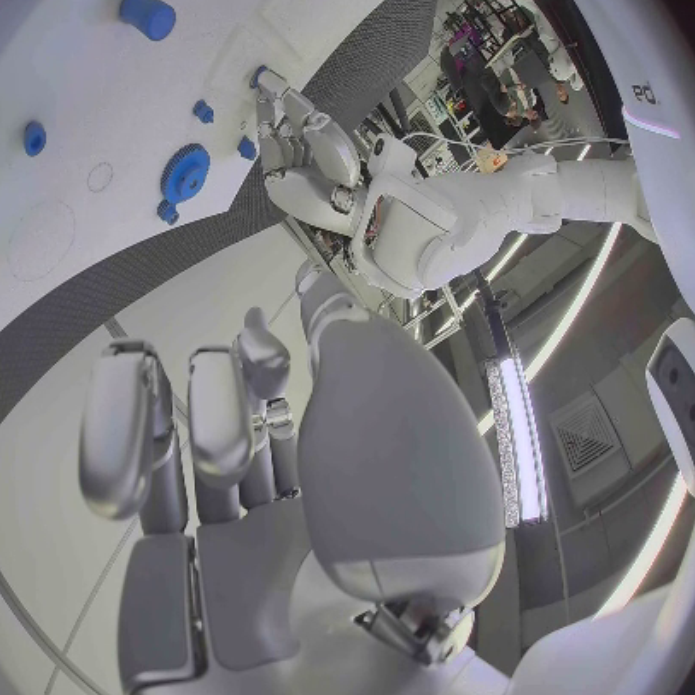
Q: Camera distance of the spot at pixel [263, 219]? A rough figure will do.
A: About 56 centimetres.
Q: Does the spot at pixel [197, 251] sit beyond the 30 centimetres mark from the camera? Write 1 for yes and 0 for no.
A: 1
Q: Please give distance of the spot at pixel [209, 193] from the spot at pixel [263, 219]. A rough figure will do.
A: About 32 centimetres.
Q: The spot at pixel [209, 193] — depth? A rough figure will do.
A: About 26 centimetres.
